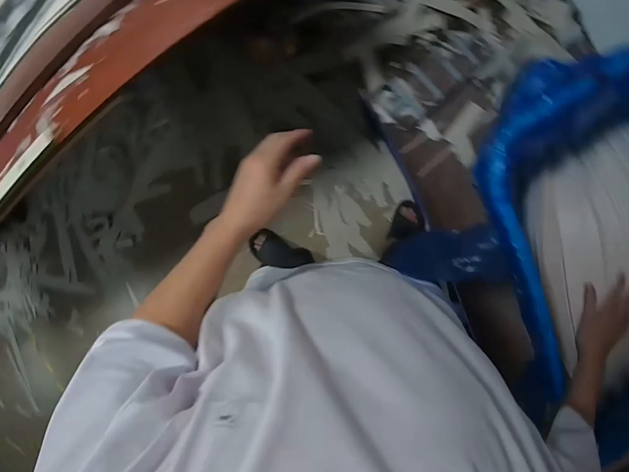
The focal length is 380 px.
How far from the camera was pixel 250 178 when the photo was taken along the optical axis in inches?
16.72

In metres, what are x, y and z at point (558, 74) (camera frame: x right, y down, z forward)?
(0.369, -0.234, 0.442)

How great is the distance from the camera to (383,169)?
1.30m

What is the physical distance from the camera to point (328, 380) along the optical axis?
23.1 centimetres

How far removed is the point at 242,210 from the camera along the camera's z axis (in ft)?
1.38

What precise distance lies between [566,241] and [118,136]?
154.1cm

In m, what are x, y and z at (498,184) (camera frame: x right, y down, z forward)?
(0.233, -0.064, 0.438)

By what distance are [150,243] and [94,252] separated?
32.1 centimetres

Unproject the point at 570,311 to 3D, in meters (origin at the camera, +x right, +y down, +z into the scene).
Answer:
(0.430, 0.123, 0.520)

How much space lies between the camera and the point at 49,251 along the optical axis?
160.3 centimetres

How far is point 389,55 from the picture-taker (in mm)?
743

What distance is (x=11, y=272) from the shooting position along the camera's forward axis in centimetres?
168.7

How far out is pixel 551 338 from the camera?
18.22 inches

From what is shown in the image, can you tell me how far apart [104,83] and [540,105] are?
0.57 metres

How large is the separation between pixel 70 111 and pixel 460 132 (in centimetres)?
72.5

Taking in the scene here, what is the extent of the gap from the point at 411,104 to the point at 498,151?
369 mm

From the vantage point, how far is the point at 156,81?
4.272 feet
